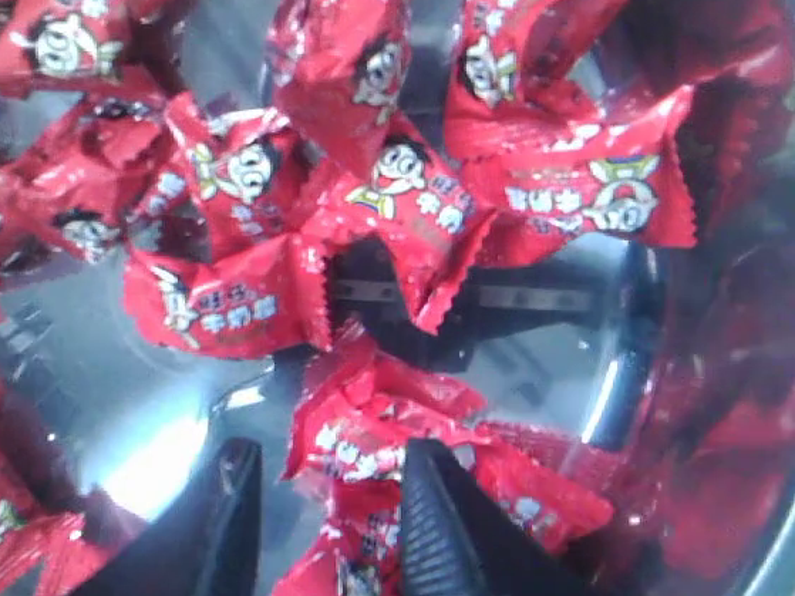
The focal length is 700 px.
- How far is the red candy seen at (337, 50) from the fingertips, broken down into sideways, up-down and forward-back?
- Right 0.001 m, up 0.070 m, forward 0.017 m.
